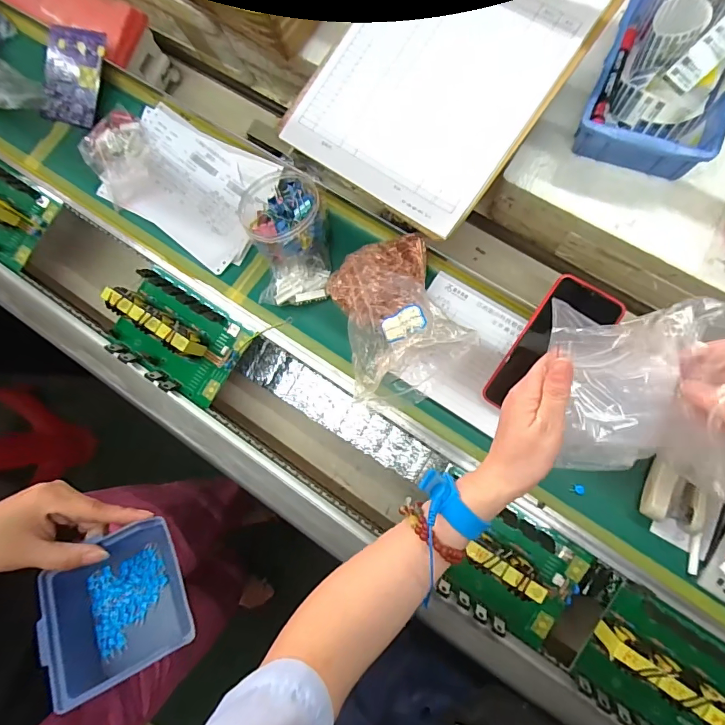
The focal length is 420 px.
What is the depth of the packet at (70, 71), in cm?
57.8
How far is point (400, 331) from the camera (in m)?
0.404
